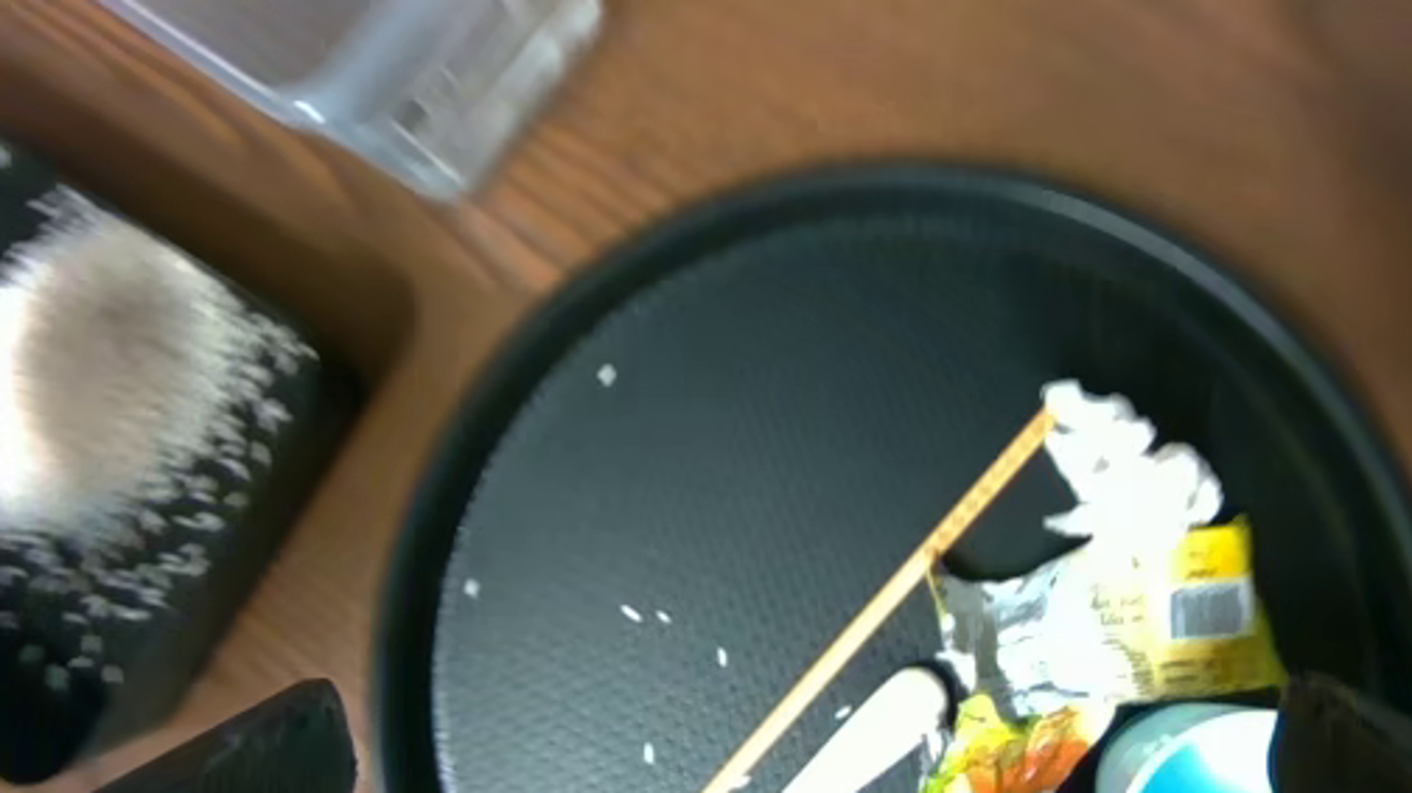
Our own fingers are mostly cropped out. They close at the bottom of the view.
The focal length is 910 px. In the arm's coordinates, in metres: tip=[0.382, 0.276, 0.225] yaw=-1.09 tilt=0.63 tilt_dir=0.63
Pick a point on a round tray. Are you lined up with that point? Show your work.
Round tray: at (727, 427)
Going straight down, the gripper lands at: (884, 645)
Offset right in the picture ≈ -0.056 m
Offset up in the picture ≈ 0.078 m
Picture right, in the arm's axes = (cos(yaw), sin(yaw)) = (cos(-1.09), sin(-1.09)) = (0.462, -0.887)
Picture up, in the arm's axes = (-sin(yaw), cos(yaw)) = (0.887, 0.462)
Move = offset right × picture right + offset up × picture up = -0.056 × (0.462, -0.887) + 0.078 × (0.887, 0.462) = (0.043, 0.086) m
Goal = tip + move = (0.382, 0.276) + (0.043, 0.086) = (0.425, 0.362) m
Length of the move = √(0.043² + 0.086²) = 0.096 m
Lined up (within 0.02 m)? 0.096 ≥ 0.02, so no
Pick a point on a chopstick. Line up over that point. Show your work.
Chopstick: at (1026, 441)
Going straight down, the gripper lands at: (884, 645)
Offset right in the picture ≈ 0.052 m
Offset up in the picture ≈ 0.071 m
Picture right, in the arm's axes = (cos(yaw), sin(yaw)) = (cos(-1.09), sin(-1.09)) = (0.462, -0.887)
Picture up, in the arm's axes = (-sin(yaw), cos(yaw)) = (0.887, 0.462)
Move = offset right × picture right + offset up × picture up = 0.052 × (0.462, -0.887) + 0.071 × (0.887, 0.462) = (0.087, -0.013) m
Goal = tip + move = (0.382, 0.276) + (0.087, -0.013) = (0.469, 0.263) m
Length of the move = √(0.087² + (-0.013)²) = 0.088 m
Lined up before the move (within 0.02 m)? 0.088 ≥ 0.02, so no
